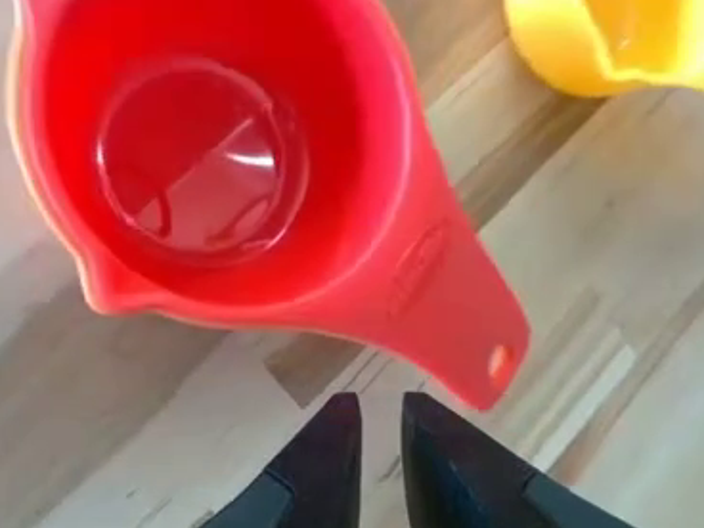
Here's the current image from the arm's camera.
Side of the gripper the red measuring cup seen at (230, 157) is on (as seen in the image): left
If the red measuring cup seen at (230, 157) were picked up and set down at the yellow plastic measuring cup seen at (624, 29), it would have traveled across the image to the right.
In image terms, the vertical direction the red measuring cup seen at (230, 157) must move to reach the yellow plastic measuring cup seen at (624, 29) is up.
